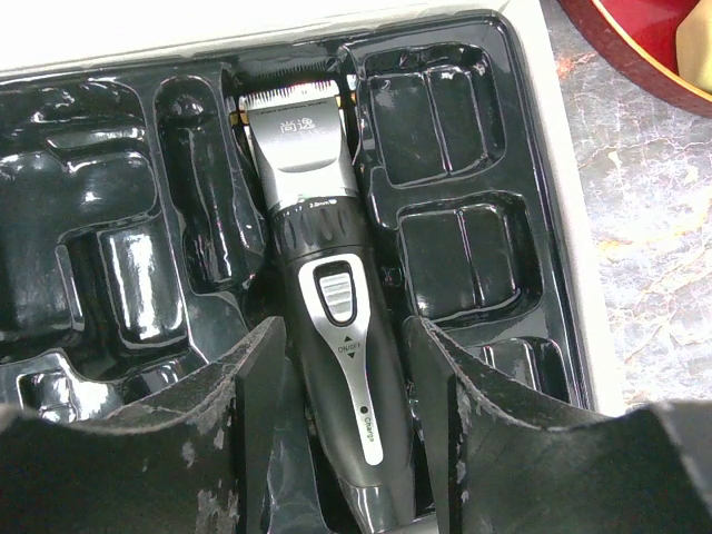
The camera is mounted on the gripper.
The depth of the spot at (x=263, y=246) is 16.7 cm.
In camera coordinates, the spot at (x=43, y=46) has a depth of 15.5 cm.
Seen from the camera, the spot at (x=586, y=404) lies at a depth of 17.3 cm.
